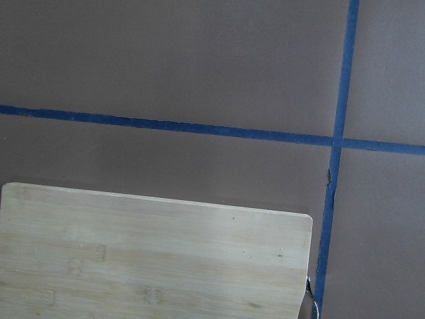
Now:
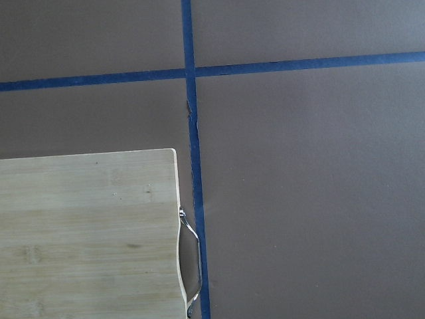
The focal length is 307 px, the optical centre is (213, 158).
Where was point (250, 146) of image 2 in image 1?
[384, 225]
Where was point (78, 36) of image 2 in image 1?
[231, 87]
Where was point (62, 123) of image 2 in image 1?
[201, 170]
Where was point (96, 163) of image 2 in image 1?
[232, 217]
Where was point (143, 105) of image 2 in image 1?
[284, 166]
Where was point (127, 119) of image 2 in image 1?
[266, 178]
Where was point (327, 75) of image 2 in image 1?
out of view
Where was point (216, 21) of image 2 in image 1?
[372, 96]
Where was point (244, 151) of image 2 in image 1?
[377, 229]
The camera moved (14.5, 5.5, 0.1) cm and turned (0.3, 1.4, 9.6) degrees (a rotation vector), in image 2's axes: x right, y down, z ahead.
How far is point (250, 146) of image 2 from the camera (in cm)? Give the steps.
In image 1: (384, 225)
Lens distortion: small
With the camera's turn undone = (384, 225) rotated by (-0.3, -1.4, -9.6) degrees = (383, 197)
Disparity in x = 383 − 250 = 133 px
Pixels from centre = 383 − 213 = 170 px
Depth = (focal length × move right − pixels from centre × move ahead) ÷ disparity = (307 × 14.5 − 170 × 0.1) ÷ 133 = (4451.5 − 17) ÷ 133 = 4434.5 ÷ 133 = 33.3 cm
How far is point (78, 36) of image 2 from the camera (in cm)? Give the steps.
In image 1: (231, 87)
Lens distortion: small
With the camera's turn undone = (231, 87) rotated by (-0.3, -1.4, -9.6) degrees = (212, 87)
Disparity in x = 212 − 78 = 134 px
Pixels from centre = 212 − 213 = -1 px
Depth = (focal length × move right − pixels from centre × move ahead) ÷ disparity = (307 × 14.5 − (-1) × 0.1) ÷ 134 = (4451.5 − (-0.1)) ÷ 134 = 4451.6 ÷ 134 = 33.2 cm
